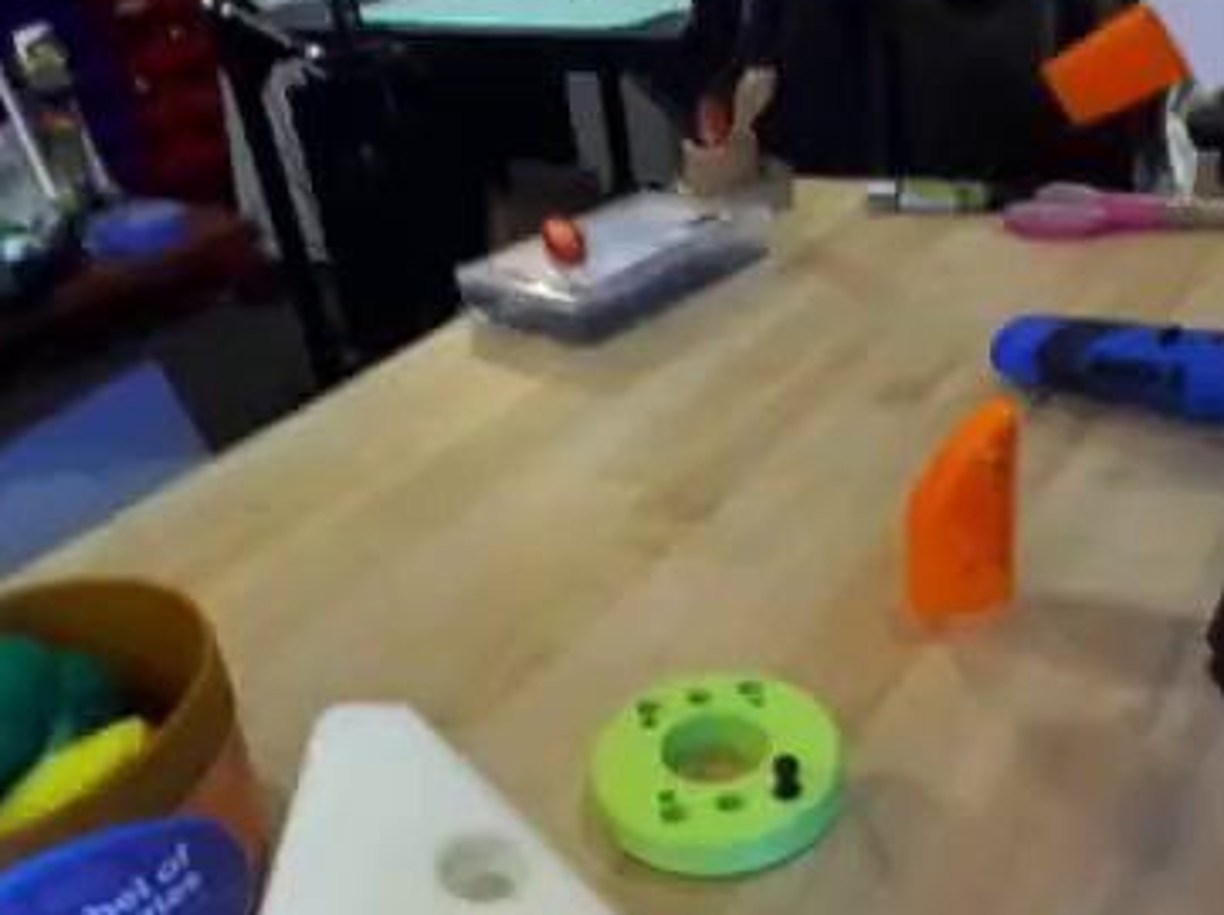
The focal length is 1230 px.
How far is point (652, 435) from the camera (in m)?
0.68
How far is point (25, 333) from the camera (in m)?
1.42
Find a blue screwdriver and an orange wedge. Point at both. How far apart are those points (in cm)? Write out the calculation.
Blue screwdriver: at (1208, 377), depth ≈ 58.5 cm
Orange wedge: at (964, 506), depth ≈ 48.0 cm
Difference across the image ≈ 15.8 cm
Depth difference = 58.5 - 48.0 = 10.5 cm
Total distance = sqrt(difference across the image^2 + depth difference^2) = sqrt(15.8^2 + 10.5^2) = 19.0 cm
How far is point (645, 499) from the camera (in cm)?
62.5
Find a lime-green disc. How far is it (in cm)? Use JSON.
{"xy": [720, 774], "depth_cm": 43.9}
